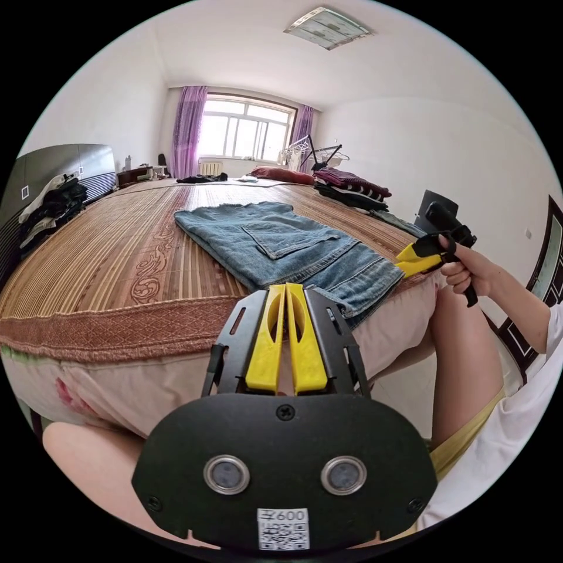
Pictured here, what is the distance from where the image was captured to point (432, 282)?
1.612 feet

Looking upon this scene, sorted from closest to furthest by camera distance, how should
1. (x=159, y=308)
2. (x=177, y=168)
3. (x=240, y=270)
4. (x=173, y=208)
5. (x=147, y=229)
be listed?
(x=159, y=308) → (x=240, y=270) → (x=147, y=229) → (x=173, y=208) → (x=177, y=168)

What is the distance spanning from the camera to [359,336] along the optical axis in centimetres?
29.1

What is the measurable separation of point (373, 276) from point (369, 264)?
4.1cm

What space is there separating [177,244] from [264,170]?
8.070 ft

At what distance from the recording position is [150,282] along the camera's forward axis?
0.845ft

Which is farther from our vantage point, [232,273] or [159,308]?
[232,273]

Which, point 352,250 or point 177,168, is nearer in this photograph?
point 352,250

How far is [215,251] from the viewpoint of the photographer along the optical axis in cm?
35.6

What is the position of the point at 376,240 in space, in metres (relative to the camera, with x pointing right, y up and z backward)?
(0.439, 0.220, -0.705)

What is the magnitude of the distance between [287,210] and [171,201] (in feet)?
2.28

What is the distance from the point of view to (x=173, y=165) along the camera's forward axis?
12.050 ft

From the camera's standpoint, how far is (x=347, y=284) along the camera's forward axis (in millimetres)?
316

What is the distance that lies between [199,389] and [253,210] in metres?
0.65

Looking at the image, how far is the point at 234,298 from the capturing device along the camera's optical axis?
27.4 centimetres

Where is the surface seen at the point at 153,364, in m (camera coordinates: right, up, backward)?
(-0.169, -0.101, -0.158)

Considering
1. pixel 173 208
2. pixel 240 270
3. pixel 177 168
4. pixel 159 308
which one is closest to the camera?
pixel 159 308

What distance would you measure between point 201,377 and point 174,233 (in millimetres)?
451

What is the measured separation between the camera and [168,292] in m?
0.25

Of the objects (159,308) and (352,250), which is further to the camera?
(352,250)

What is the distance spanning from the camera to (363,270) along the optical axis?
0.35 meters

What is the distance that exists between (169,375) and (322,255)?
1.251 feet

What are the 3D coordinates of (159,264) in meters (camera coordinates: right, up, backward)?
(-0.279, 0.047, -0.302)
